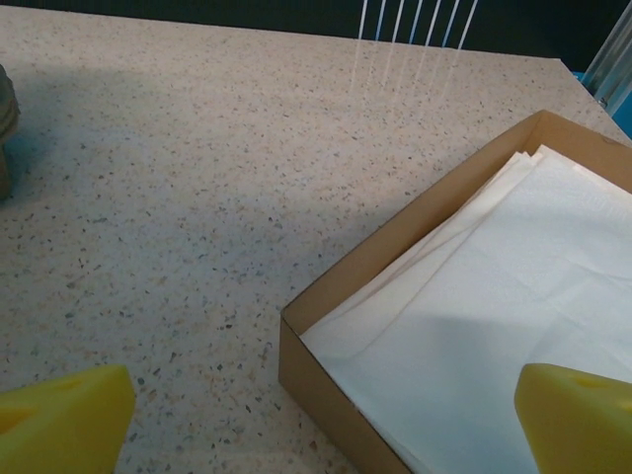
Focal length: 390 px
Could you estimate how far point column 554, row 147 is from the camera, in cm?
23.1 centimetres.
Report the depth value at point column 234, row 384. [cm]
16.7 centimetres.
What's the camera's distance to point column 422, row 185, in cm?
26.5 centimetres.
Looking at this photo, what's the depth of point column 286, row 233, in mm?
225 millimetres.
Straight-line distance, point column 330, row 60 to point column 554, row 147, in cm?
22.9 centimetres.
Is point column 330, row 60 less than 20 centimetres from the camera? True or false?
False.
